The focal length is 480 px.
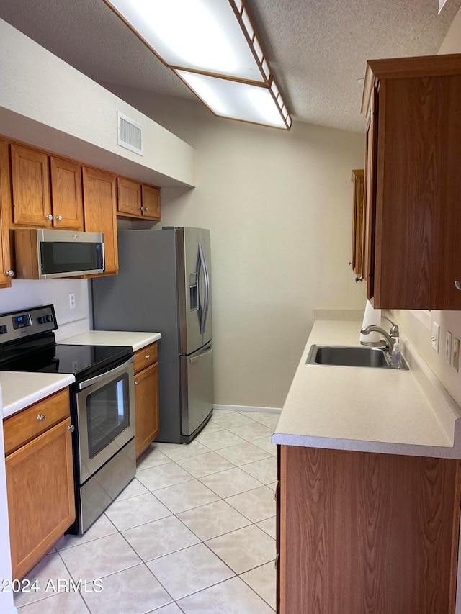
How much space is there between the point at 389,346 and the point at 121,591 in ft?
6.14

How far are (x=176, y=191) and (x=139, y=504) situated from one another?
2.65 metres

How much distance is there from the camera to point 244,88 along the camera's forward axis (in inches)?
113

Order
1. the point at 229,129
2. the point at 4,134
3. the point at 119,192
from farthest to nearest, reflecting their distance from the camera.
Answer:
the point at 229,129 > the point at 119,192 > the point at 4,134

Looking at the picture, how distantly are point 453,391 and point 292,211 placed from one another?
270 centimetres

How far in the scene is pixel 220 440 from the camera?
3764 mm

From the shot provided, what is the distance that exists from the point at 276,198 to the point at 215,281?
2.98ft

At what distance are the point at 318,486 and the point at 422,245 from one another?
878mm

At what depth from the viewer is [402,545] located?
63.1 inches

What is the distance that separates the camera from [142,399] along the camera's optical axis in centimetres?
339

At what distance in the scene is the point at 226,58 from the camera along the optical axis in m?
2.40

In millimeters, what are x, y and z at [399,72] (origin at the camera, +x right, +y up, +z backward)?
(497, 692, -1414)

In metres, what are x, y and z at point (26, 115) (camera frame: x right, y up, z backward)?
(-0.85, 0.79, -1.99)

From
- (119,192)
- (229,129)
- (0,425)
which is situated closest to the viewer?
(0,425)

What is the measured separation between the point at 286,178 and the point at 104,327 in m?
1.97

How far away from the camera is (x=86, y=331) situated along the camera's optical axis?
3.69m

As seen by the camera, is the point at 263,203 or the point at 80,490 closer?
the point at 80,490

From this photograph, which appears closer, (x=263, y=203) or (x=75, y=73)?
(x=75, y=73)

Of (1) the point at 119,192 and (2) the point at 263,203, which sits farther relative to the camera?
(2) the point at 263,203

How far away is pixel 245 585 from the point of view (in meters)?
2.12

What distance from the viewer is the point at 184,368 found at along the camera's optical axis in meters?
3.68

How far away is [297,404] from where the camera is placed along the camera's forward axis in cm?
191

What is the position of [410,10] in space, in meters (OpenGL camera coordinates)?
(0.63, 1.04, -1.68)
